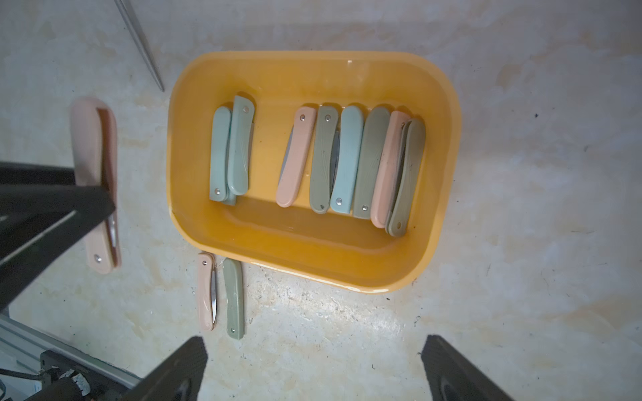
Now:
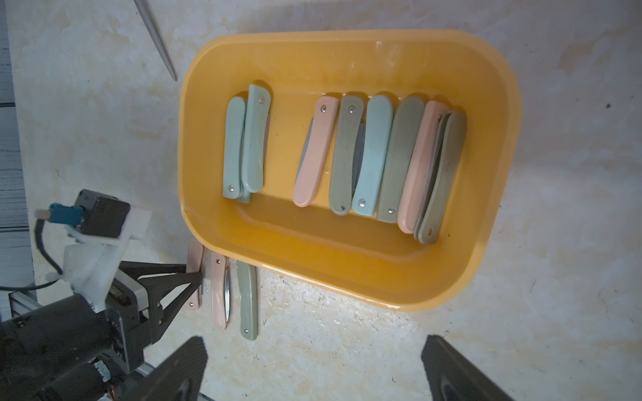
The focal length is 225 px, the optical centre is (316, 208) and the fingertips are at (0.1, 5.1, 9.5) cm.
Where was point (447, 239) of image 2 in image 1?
[413, 230]
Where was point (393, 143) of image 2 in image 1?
[364, 147]
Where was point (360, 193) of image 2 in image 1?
[337, 193]
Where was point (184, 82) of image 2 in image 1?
[172, 92]
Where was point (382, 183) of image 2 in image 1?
[356, 183]
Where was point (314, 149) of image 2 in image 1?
[294, 154]
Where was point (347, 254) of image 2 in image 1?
[327, 249]
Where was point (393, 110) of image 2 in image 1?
[363, 119]
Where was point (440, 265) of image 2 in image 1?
[407, 252]
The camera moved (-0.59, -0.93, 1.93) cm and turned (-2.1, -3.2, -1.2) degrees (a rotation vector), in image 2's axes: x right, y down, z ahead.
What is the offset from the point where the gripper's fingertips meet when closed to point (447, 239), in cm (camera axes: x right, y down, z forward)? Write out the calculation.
Same point in image 1: (413, 230)
Lens distortion: small
Corrected for the turn = (413, 230) rotated by (2.1, 3.2, 1.2) degrees = (428, 224)
Shift in x = 428 - 447 = -19 px
Pixels from centre = 428 - 316 = 112 px
Depth = (focal length · move right - pixels from centre · move ahead) / shift = (225 · (-0.59) - 112 · 1.93) / (-19) = (-132.75 - 216.16) / (-19) = -348.91 / (-19) = 18.4 cm
Right of the camera ≈ 10.7 cm
Down from the camera ≈ 2.3 cm
Offset = (right, down, depth) - fingertips = (10.7, 2.3, 18.4) - (0.1, 5.1, 9.5) = (10.6, -2.8, 8.9) cm
Between the fingers? no
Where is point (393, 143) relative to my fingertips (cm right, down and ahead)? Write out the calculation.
Same point in image 1: (364, 147)
Lens distortion: small
Corrected for the turn = (364, 147) rotated by (2.1, 3.2, 1.2) degrees = (379, 138)
Shift in x = 379 - 393 = -14 px
Pixels from centre = 379 - 316 = 63 px
Depth = (focal length · move right - pixels from centre · move ahead) / shift = (225 · (-0.59) - 63 · 1.93) / (-14) = (-132.75 - 121.59) / (-14) = -254.34 / (-14) = 18.2 cm
Right of the camera ≈ 6.2 cm
Down from the camera ≈ -4.9 cm
Offset = (right, down, depth) - fingertips = (6.2, -4.9, 18.2) - (0.1, 5.1, 9.5) = (6.1, -10.0, 8.7) cm
Between the fingers? no
